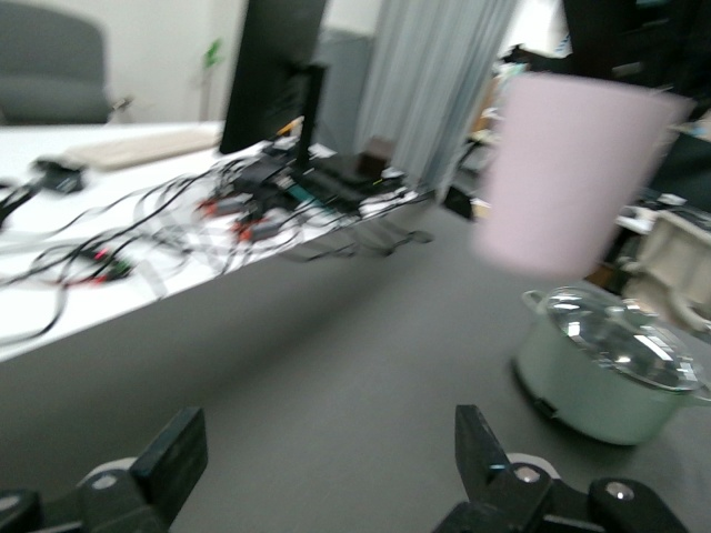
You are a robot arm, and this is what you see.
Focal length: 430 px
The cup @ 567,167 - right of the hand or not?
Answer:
Yes
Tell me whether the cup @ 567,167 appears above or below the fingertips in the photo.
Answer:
Above
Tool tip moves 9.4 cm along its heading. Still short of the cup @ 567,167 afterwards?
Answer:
No
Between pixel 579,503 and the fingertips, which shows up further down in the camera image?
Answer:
Pixel 579,503
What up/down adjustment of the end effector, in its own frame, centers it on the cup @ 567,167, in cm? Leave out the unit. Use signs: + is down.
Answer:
-10.9
